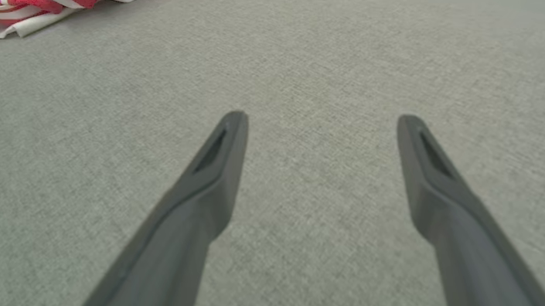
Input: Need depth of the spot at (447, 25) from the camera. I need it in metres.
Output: Its depth is about 0.251 m.
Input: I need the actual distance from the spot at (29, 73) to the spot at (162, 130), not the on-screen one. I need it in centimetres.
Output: I'd say 15.1 cm.
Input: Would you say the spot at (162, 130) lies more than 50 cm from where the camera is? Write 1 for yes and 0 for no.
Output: 0
